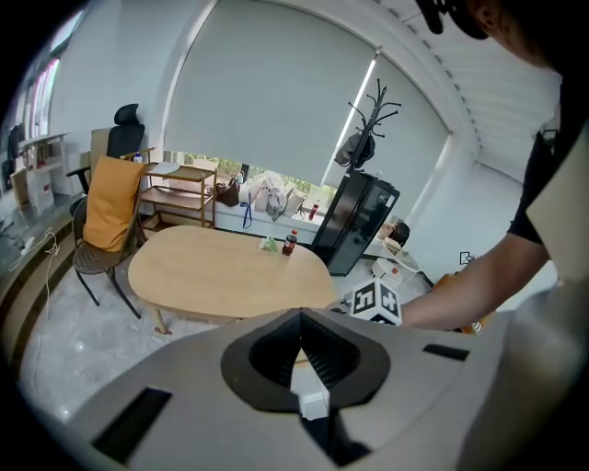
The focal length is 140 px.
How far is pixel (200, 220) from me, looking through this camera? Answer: About 118.8 cm.
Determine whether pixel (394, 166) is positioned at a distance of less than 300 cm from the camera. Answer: Yes.
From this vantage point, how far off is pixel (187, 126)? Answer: Close to 90.2 cm.
